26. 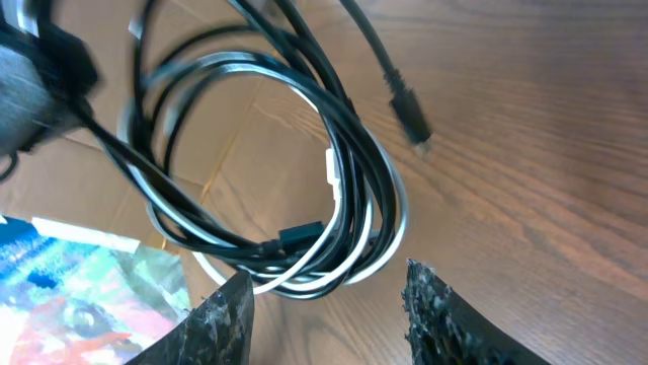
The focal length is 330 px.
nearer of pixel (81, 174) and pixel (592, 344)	Pixel (592, 344)
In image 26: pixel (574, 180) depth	9.8 inches
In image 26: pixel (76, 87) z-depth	4.1 inches
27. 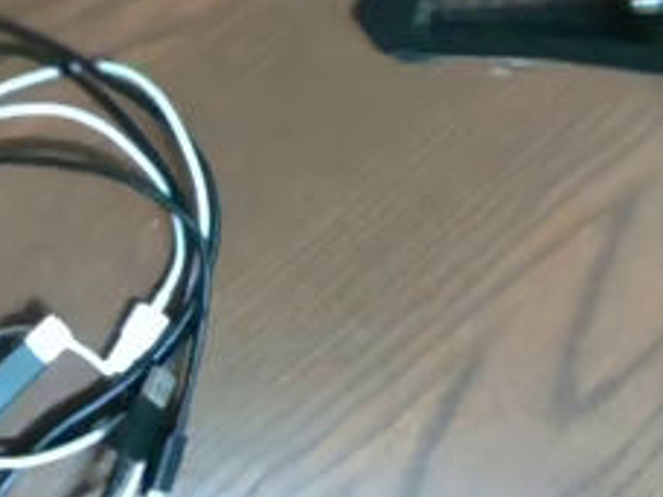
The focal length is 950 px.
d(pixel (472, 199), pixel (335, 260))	2.8 inches
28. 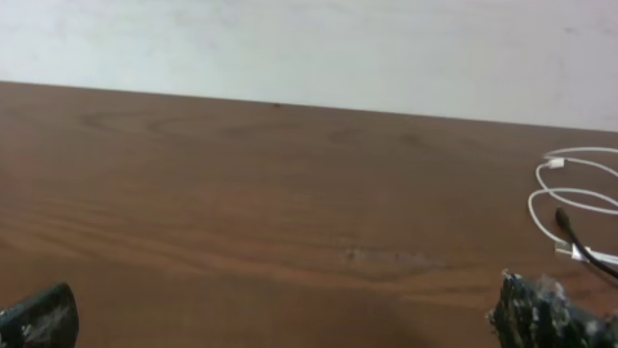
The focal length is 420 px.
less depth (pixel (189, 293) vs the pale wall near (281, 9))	Pixel (189, 293)
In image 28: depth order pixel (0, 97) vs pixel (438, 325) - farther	Pixel (0, 97)
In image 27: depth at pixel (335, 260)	15.5 inches
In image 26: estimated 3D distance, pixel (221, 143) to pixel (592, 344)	33.1 inches
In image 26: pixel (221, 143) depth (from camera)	35.1 inches
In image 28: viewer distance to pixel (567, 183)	19.0 inches
